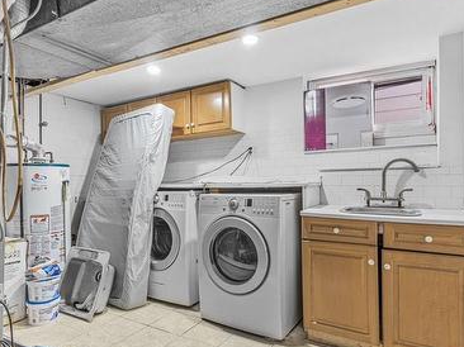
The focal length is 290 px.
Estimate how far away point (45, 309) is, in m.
2.189
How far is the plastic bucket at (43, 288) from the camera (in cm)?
220.5
